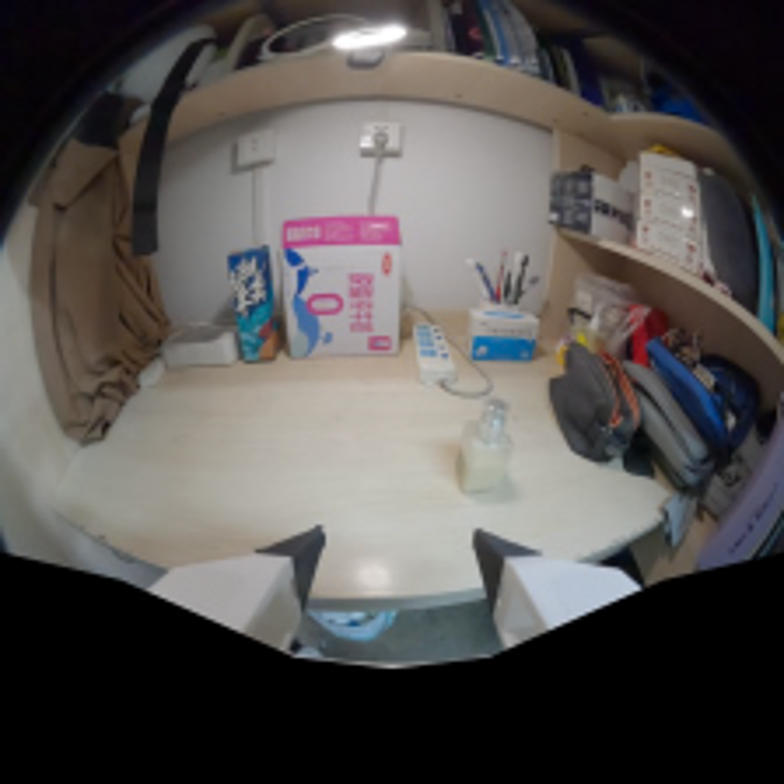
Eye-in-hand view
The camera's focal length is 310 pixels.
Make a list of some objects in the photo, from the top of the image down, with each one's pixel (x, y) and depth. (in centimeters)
1. white box: [341, 278], 52.6 cm
2. blue and white box: [498, 334], 58.3 cm
3. white box: [197, 344], 55.8 cm
4. white power strip: [435, 362], 53.8 cm
5. clear pump bottle: [484, 449], 30.3 cm

